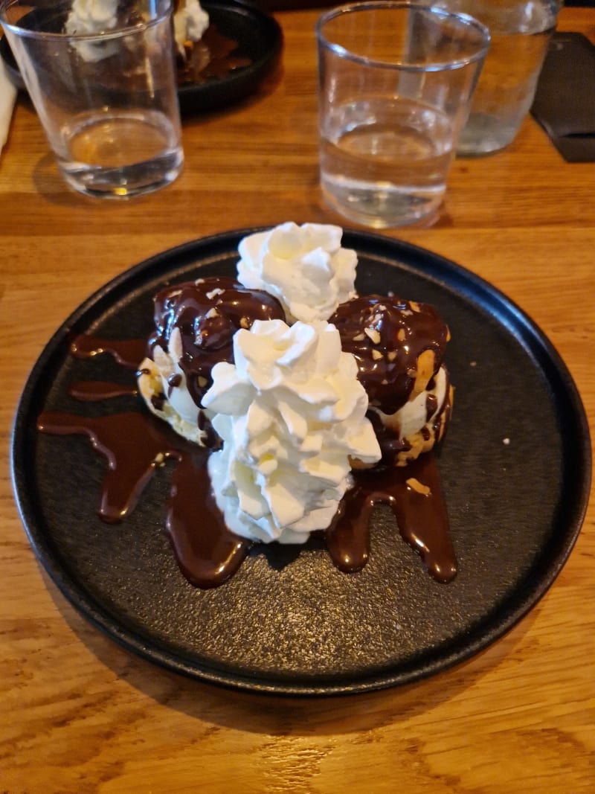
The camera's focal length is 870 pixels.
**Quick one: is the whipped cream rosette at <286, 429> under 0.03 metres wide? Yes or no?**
No.

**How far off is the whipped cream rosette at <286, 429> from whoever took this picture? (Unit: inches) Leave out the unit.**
13.9

